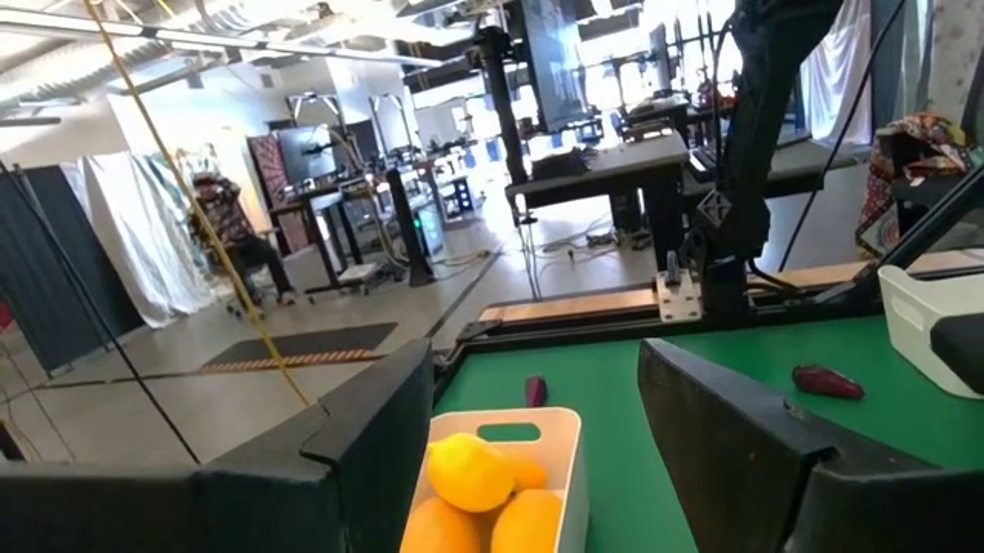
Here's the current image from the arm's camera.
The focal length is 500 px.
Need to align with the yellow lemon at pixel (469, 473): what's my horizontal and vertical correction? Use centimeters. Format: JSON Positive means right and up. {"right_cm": -2.9, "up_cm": -19.0}
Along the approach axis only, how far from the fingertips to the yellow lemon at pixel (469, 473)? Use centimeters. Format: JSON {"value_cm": 18.5}
